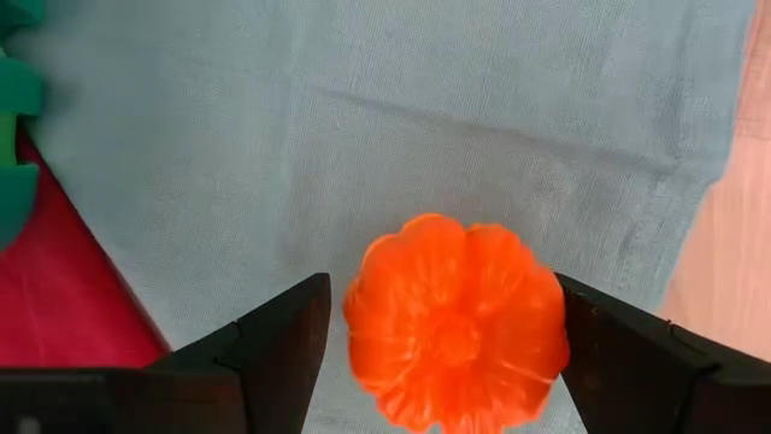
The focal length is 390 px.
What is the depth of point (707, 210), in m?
0.107
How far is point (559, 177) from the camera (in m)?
0.107
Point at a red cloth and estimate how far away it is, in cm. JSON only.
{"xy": [74, 321], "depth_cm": 12.0}
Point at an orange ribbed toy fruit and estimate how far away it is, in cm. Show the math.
Pixel: (453, 308)
Endpoints: (348, 323), (564, 323)
Size in the image = 564 - 348 = 216 px
Physical size ≈ 4.8 cm
Distance = focal length × physical size / size in the image = 390 × 4.8 / 216 = 8.7 cm
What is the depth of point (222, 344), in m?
0.063
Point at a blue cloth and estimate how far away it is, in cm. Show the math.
Pixel: (260, 125)
Endpoints: (57, 173), (719, 173)
Size in the image = 719 - 57 = 662 px
Physical size ≈ 18.8 cm
Distance = focal length × physical size / size in the image = 390 × 18.8 / 662 = 11.1 cm
